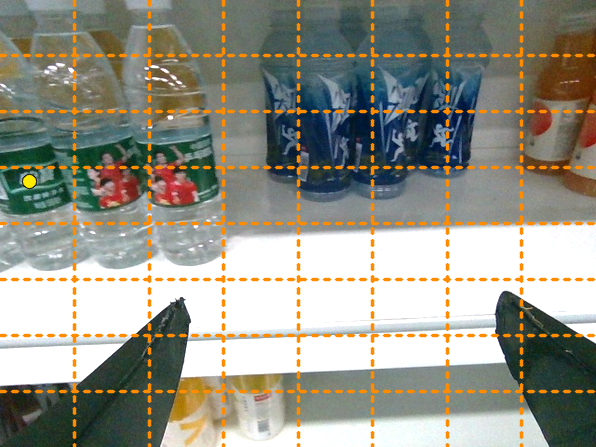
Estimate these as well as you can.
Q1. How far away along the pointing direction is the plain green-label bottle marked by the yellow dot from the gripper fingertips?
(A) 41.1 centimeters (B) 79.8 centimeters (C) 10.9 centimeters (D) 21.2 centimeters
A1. D

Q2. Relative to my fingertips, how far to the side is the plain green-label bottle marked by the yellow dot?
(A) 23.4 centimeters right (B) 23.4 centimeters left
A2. B

